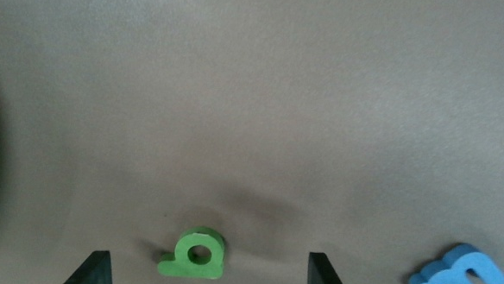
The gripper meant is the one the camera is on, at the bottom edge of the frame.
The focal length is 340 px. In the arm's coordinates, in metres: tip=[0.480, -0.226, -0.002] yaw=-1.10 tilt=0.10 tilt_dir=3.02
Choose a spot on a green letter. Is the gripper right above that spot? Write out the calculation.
Green letter: at (194, 255)
Spot straight below the gripper: (209, 270)
Offset right in the picture ≈ -0.008 m
Offset up in the picture ≈ 0.005 m
Picture right, in the arm's axes = (cos(yaw), sin(yaw)) = (cos(-1.10), sin(-1.10)) = (0.454, -0.891)
Picture up, in the arm's axes = (-sin(yaw), cos(yaw)) = (0.891, 0.454)
Move = offset right × picture right + offset up × picture up = -0.008 × (0.454, -0.891) + 0.005 × (0.891, 0.454) = (0.001, 0.009) m
New position = tip + move = (0.480, -0.226) + (0.001, 0.009) = (0.481, -0.217) m
Length of the move = √(0.001² + 0.009²) = 0.009 m
Lined up (within 0.02 m)? 0.009 < 0.02, so yes
